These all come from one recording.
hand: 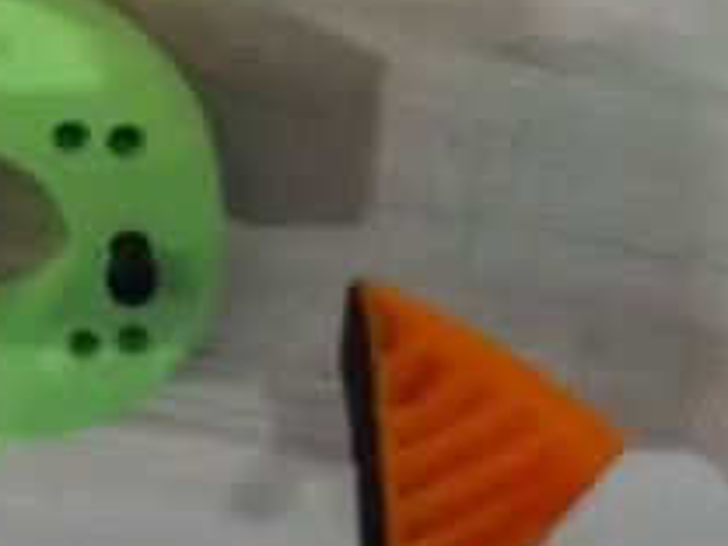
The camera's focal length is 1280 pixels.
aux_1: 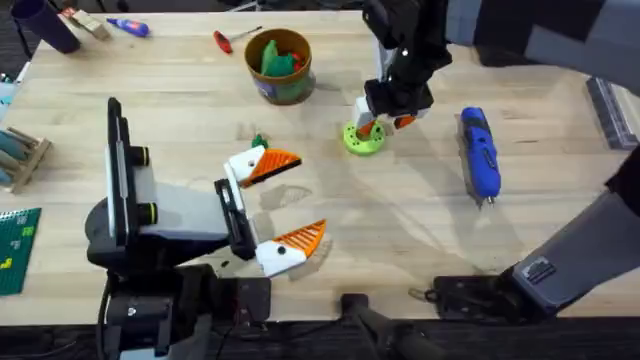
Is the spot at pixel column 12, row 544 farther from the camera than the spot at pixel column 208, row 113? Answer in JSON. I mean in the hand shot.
{"estimate": true}
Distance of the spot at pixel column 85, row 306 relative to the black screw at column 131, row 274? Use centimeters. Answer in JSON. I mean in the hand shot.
{"estimate_cm": 1.2}
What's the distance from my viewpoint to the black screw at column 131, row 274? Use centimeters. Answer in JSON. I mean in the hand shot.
{"estimate_cm": 20.8}
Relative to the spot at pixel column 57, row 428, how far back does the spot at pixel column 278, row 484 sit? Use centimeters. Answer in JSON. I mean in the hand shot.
{"estimate_cm": 3.8}
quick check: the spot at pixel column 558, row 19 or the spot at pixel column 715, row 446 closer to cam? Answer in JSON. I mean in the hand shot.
{"estimate": "spot at pixel column 558, row 19"}
